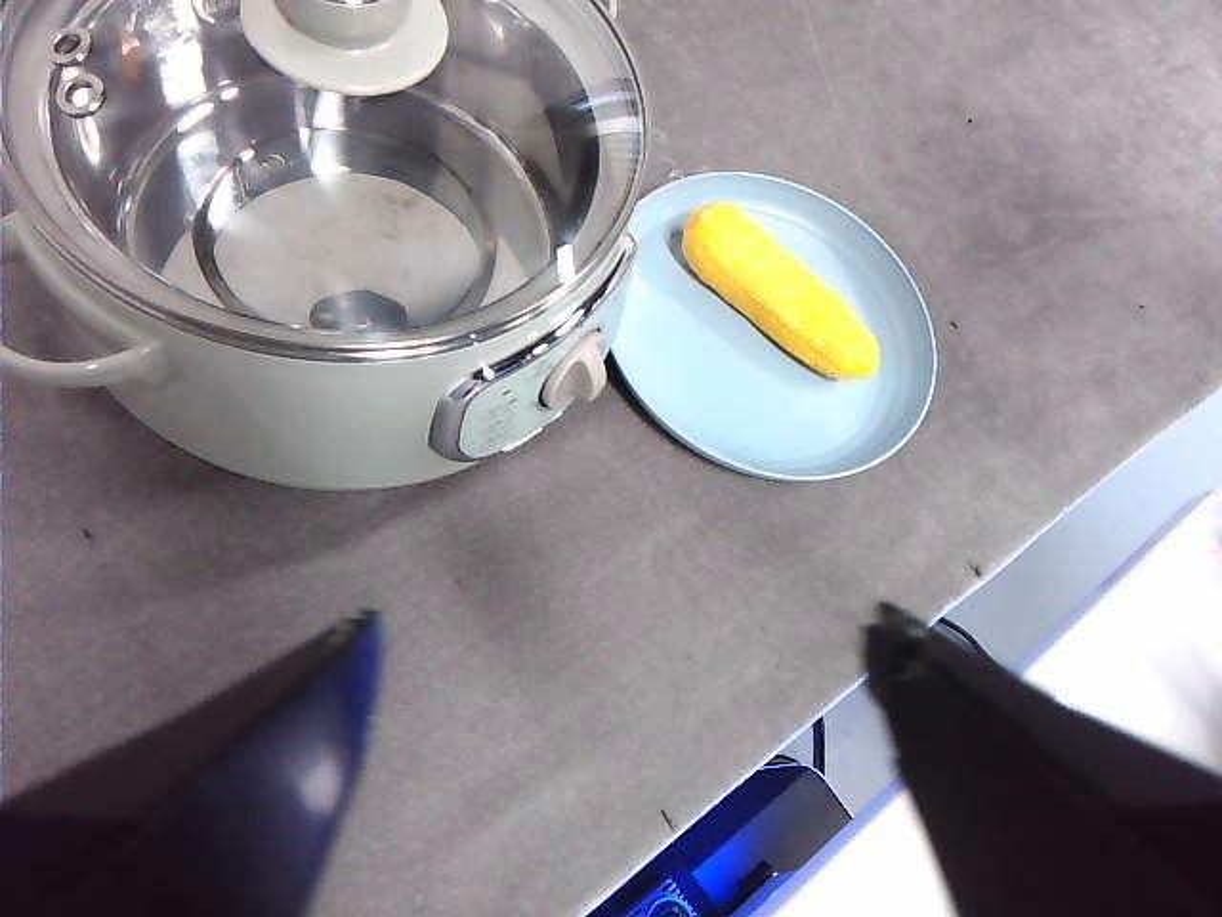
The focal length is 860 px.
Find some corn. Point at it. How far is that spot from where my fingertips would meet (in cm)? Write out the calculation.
Where the fingertips would meet: at (624, 634), depth ≈ 13.3 cm
Corn: at (781, 287), depth ≈ 48.3 cm
Ahead = object depth - fingertip depth = 48.3 - 13.3 = 35.0 cm
Right of the fingertips ≈ 8.7 cm
Down from the fingertips ≈ -12.3 cm
Total distance = sqrt(ahead^2 + right^2 + down^2) = sqrt(35.0^2 + 8.7^2 + (-12.3)^2) = 38.1 cm
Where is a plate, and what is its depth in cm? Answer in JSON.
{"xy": [764, 409], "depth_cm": 47.5}
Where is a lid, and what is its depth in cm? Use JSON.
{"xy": [537, 115], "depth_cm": 40.8}
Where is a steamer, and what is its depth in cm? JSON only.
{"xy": [289, 409], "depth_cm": 31.9}
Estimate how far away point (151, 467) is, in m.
0.40
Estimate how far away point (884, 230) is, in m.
0.56
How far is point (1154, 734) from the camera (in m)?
0.46
